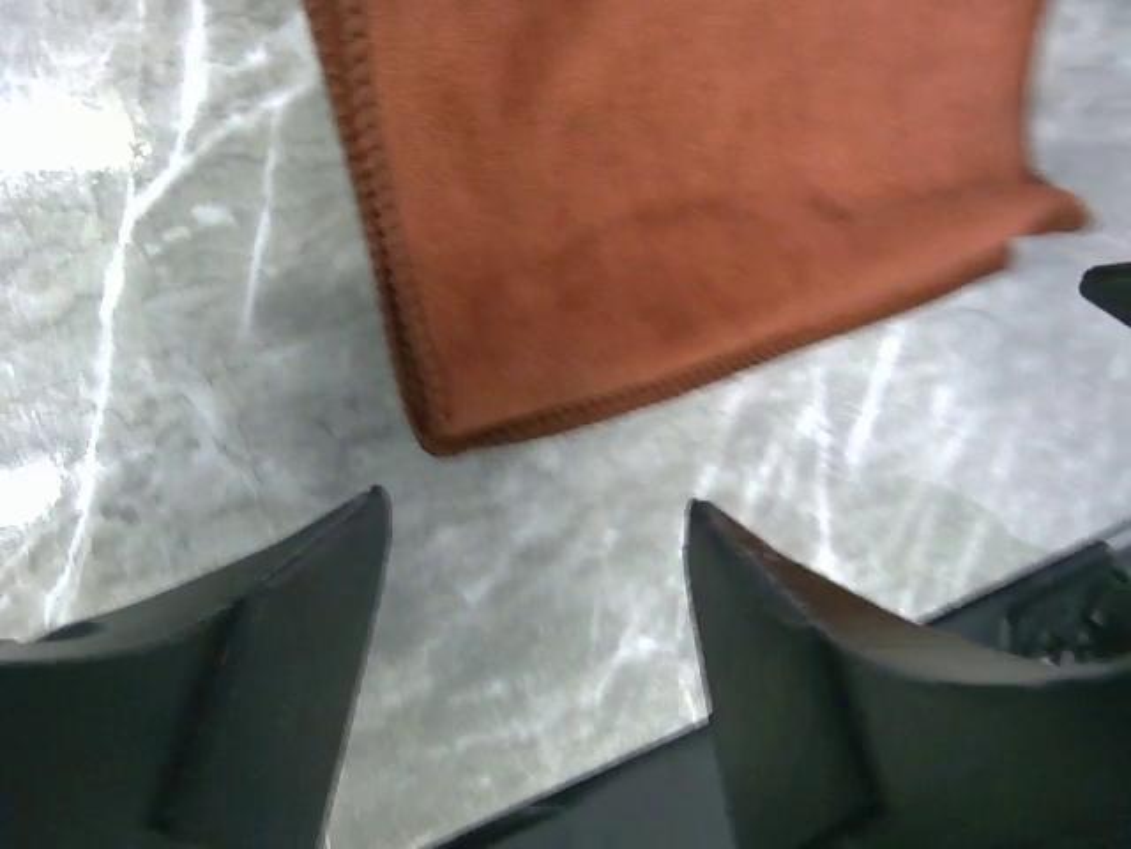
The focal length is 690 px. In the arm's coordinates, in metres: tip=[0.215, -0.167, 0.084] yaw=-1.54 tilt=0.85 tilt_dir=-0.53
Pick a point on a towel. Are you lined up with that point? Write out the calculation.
Towel: pixel (626, 202)
Going straight down, the gripper lands at: (425, 447)
Gap right in the picture ≈ 0.065 m
Gap up in the picture ≈ 0.074 m
Picture right, in the arm's axes = (cos(yaw), sin(yaw)) = (cos(-1.54), sin(-1.54)) = (0.031, -1.000)
Picture up, in the arm's axes = (-sin(yaw), cos(yaw)) = (1.000, 0.031)
Move = gap right × picture right + gap up × picture up = 0.065 × (0.031, -1.000) + 0.074 × (1.000, 0.031) = (0.076, -0.063) m
New position = tip + move = (0.215, -0.167) + (0.076, -0.063) = (0.291, -0.230) m
Length of the move = √(0.076² + (-0.063)²) = 0.099 m
Lined up (within 0.02 m)? 0.099 ≥ 0.02, so no
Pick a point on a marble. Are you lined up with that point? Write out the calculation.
Marble: pixel (198, 397)
Going straight down, the gripper lands at: (425, 447)
Gap right in the picture ≈ -0.059 m
Gap up in the picture ≈ 0.019 m
Picture right, in the arm's axes = (cos(yaw), sin(yaw)) = (cos(-1.54), sin(-1.54)) = (0.031, -1.000)
Picture up, in the arm's axes = (-sin(yaw), cos(yaw)) = (1.000, 0.031)
Move = gap right × picture right + gap up × picture up = -0.059 × (0.031, -1.000) + 0.019 × (1.000, 0.031) = (0.017, 0.060) m
New position = tip + move = (0.215, -0.167) + (0.017, 0.060) = (0.232, -0.107) m
Length of the move = √(0.017² + 0.060²) = 0.062 m
Lined up (within 0.02 m)? 0.062 ≥ 0.02, so no
